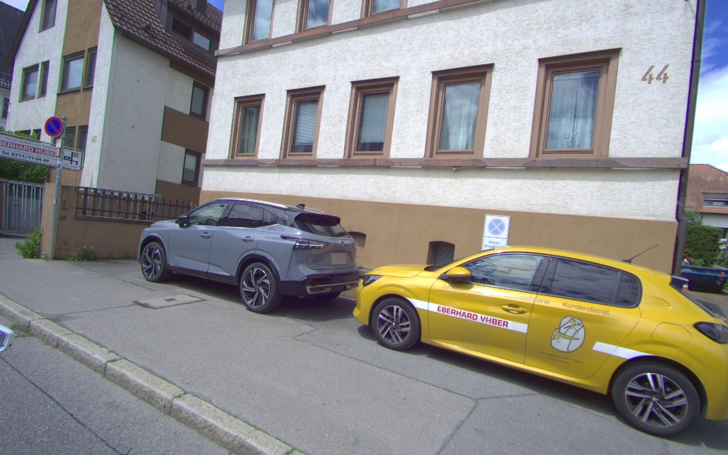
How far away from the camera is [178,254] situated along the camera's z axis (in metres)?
6.37

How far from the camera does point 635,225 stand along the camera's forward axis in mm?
5308

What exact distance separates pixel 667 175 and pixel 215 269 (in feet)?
22.1

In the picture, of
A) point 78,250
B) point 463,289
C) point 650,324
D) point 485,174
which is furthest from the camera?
point 78,250

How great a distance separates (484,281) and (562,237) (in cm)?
231

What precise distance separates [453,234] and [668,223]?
3.00 meters

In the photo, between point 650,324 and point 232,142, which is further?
point 232,142

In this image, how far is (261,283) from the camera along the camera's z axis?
5416mm

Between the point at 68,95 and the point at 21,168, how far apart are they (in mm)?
3718

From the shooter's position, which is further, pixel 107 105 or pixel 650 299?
pixel 107 105

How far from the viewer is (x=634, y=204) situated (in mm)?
5397

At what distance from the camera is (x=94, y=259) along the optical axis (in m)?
8.34

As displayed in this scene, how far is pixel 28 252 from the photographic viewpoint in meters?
8.04

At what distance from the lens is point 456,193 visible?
669 centimetres

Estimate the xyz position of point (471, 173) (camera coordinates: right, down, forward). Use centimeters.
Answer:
(185, -108, 657)

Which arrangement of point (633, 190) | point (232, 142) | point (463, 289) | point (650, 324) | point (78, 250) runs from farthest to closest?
point (232, 142), point (78, 250), point (633, 190), point (463, 289), point (650, 324)

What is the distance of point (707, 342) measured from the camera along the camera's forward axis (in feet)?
10.4

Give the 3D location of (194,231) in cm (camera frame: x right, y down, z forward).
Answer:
(-284, -9, 621)

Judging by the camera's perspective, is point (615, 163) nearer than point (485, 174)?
Yes

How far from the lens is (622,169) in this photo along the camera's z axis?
5488mm

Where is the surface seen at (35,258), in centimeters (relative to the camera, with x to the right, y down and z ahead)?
(-709, 44, 805)

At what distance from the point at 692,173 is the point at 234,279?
21.8 feet

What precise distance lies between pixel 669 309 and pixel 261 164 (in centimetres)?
808
